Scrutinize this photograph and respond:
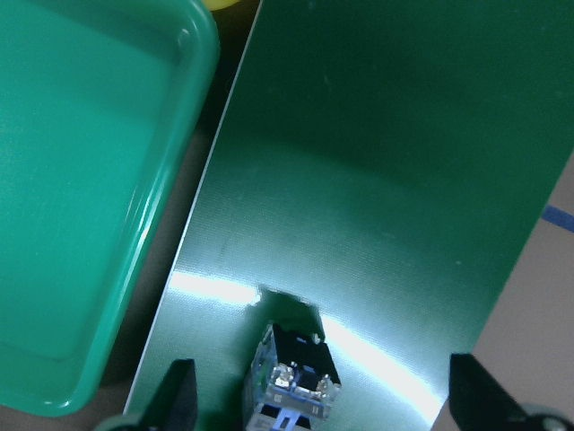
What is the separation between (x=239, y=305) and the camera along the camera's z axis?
192 mm

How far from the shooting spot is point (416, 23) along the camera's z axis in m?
0.167

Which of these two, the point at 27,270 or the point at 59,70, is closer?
the point at 59,70

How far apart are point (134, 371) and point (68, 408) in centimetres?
4.2

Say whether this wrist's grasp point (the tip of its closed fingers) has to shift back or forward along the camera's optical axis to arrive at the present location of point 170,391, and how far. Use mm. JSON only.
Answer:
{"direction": "back", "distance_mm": 39}

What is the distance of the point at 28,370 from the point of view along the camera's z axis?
253mm

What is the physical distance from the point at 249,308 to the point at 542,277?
0.682 feet

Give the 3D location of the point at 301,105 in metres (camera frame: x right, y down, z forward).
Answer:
(0.005, -0.045, 0.172)

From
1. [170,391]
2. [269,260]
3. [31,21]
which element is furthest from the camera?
[31,21]

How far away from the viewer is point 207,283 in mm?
188

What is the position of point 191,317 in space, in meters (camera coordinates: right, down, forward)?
(-0.045, 0.047, 0.192)

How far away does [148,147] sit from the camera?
23.1 centimetres

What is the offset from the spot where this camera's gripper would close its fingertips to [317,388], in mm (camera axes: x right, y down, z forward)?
(0, 15, 15)

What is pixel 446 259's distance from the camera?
193 mm

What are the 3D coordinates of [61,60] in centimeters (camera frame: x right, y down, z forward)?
(-11.8, -8.1, 21.6)

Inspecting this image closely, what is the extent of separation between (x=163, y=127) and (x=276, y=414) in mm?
149

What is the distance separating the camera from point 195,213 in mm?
179

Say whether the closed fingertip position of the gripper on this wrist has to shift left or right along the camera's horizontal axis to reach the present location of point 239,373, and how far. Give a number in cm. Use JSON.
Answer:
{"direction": "left", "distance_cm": 3.6}

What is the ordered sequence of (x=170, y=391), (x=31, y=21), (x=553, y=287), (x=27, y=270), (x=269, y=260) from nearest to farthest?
(x=170, y=391), (x=269, y=260), (x=31, y=21), (x=27, y=270), (x=553, y=287)

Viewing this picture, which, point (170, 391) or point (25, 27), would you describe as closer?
point (170, 391)

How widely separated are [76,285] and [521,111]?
0.833 ft

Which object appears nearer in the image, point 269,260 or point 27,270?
point 269,260

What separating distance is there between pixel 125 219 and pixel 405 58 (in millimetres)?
172

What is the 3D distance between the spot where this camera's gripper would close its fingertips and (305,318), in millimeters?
37

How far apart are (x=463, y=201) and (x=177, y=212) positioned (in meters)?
0.157

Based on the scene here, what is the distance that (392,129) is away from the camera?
0.580 ft

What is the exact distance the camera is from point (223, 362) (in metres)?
0.199
